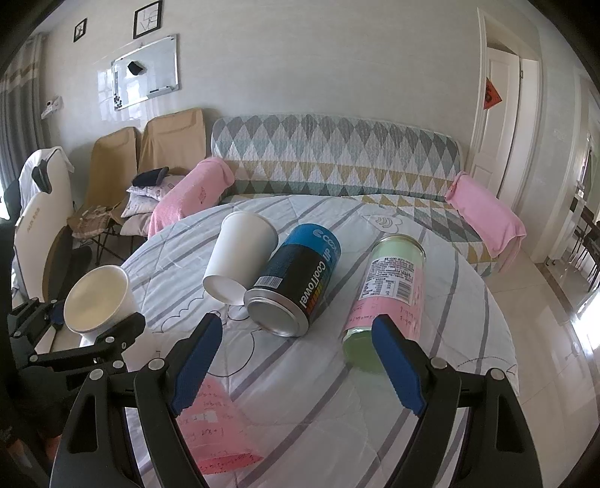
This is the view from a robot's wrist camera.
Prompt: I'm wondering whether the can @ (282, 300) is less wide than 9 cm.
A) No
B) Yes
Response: B)

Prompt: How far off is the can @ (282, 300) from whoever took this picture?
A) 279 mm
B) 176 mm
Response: B)

